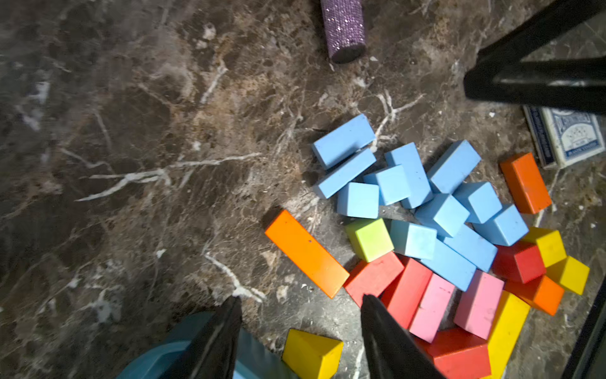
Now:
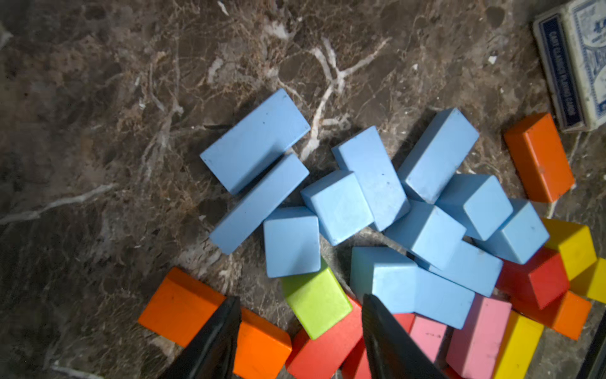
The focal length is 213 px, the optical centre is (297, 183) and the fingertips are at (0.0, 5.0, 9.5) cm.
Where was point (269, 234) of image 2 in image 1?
[351, 190]
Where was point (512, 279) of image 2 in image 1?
[504, 263]
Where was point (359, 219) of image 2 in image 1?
[403, 192]
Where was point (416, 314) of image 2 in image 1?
[433, 272]
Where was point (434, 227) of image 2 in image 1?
[448, 207]
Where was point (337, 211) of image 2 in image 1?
[390, 184]
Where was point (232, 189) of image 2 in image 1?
[327, 165]
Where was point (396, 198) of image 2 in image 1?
[424, 188]
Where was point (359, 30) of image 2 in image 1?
[406, 87]
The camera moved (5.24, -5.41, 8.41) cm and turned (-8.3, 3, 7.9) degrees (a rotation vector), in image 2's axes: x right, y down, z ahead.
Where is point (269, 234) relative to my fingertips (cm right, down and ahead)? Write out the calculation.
In image 1: (351, 190)
Lens distortion: small
Without the rotation = (351, 190) rotated by (8.3, -3, -7.9) degrees = (338, 153)
Disparity in y = 153 − 234 = -81 px
Pixels from centre = 153 − 183 = -30 px
Depth = (focal length × move down − pixels from centre × move ahead) / disparity = (213 × (-5.41) − (-30) × 8.41) / (-81) = (-1152.33 − (-252.3)) / (-81) = -900.03 / (-81) = 11.1 cm
Right of the camera ≈ -1.5 cm
Down from the camera ≈ 2.5 cm
From the fingertips = (right, down, depth) − fingertips = (-1.5, 2.5, 11.1) − (0.0, 5.0, 9.5) = (-1.5, -2.5, 1.6) cm
Between the fingers? no
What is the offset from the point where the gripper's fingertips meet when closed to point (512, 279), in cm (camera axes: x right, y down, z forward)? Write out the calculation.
In image 1: (504, 263)
Lens distortion: small
Without the rotation = (504, 263) rotated by (8.3, -3, -7.9) degrees = (483, 201)
Disparity in y = 201 − 279 = -78 px
Pixels from centre = 201 − 183 = 18 px
Depth = (focal length × move down − pixels from centre × move ahead) / disparity = (213 × (-5.41) − 18 × 8.41) / (-78) = (-1152.33 − 151.38) / (-78) = -1303.71 / (-78) = 16.7 cm
Right of the camera ≈ 16.9 cm
Down from the camera ≈ 7.0 cm
From the fingertips = (right, down, depth) − fingertips = (16.9, 7.0, 16.7) − (0.0, 5.0, 9.5) = (16.9, 2.0, 7.2) cm
Between the fingers? no
